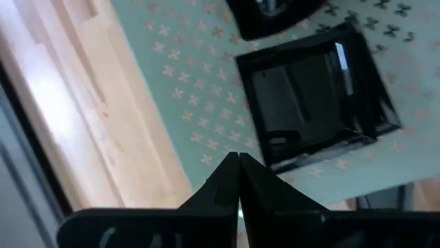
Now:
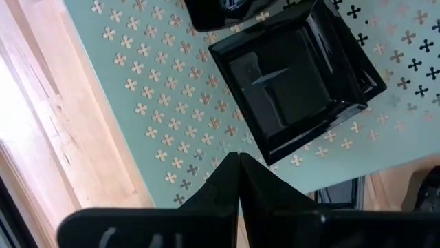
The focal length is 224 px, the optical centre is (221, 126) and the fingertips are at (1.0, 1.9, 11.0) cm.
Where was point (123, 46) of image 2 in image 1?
[171, 58]
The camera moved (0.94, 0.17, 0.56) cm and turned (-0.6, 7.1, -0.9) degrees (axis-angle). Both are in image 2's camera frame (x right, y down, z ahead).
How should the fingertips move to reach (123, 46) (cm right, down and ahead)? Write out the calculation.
In image 1: (171, 58)
Lens distortion: small
Corrected for the turn = (171, 58) rotated by (0.6, -7.1, 0.9) degrees = (142, 52)
Disparity in x = 142 - 123 = 19 px
Pixels from centre = 142 - 221 = -79 px
Depth = (focal length * move right - pixels from centre * move ahead) / disparity = (224 * 0.94 - (-79) * 0.56) / 19 = (210.56 - (-44.24)) / 19 = 254.8 / 19 = 13.4 cm
Right of the camera = (x - centre x) * depth / focal length = (123 - 221) * 13.4 / 224 = -5.9 cm
Down from the camera = (y - centre y) * depth / focal length = (46 - 126) * 13.4 / 224 = -4.8 cm
From the fingertips = (right, down, depth) - fingertips = (-5.9, -4.8, 13.4) - (1.0, 1.9, 11.0) = (-6.9, -6.7, 2.4) cm
Between the fingers? no
